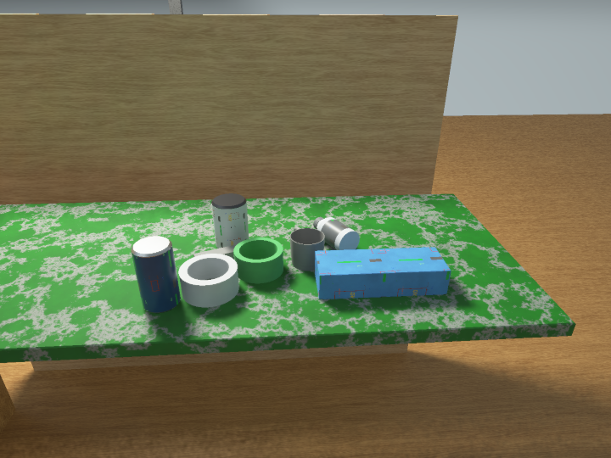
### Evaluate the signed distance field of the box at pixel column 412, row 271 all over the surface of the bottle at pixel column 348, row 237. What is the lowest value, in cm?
Roughly 5.5 centimetres

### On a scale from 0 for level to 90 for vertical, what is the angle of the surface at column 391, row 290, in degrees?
Roughly 90°

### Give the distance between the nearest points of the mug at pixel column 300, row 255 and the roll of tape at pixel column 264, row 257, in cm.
Roughly 1.7 centimetres

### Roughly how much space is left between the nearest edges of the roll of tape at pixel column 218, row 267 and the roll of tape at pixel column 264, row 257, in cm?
Roughly 0.9 centimetres

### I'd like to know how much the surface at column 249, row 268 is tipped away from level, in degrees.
Roughly 90°

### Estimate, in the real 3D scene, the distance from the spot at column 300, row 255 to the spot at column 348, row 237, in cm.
Roughly 11.8 centimetres

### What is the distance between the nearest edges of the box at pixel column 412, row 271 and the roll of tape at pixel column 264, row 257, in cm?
Roughly 6.5 centimetres

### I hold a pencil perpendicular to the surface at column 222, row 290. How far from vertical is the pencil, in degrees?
Roughly 90°

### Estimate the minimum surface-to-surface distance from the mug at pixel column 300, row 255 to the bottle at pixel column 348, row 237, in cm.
Roughly 3.1 centimetres

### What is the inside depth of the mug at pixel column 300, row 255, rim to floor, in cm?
Roughly 6.1 centimetres

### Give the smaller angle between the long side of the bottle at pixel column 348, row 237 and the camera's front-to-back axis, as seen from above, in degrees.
Roughly 34°

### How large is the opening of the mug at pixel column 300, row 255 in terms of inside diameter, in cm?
Roughly 6.8 centimetres

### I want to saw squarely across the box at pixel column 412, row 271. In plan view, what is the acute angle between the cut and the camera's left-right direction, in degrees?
Roughly 86°

